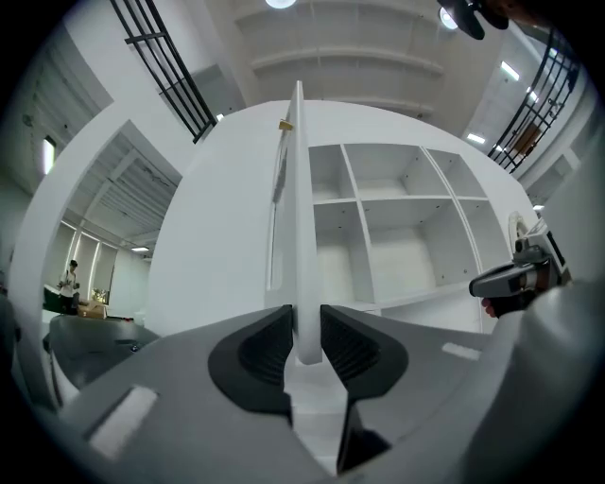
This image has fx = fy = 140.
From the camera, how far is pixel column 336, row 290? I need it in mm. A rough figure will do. about 556 mm
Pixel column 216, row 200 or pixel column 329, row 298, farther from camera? pixel column 216, row 200
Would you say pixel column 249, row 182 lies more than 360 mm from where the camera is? yes
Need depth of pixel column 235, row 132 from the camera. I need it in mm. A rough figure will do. about 1181 mm
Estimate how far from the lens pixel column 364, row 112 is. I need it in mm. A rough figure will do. about 1053 mm
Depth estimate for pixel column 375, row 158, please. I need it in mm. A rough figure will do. about 587 mm
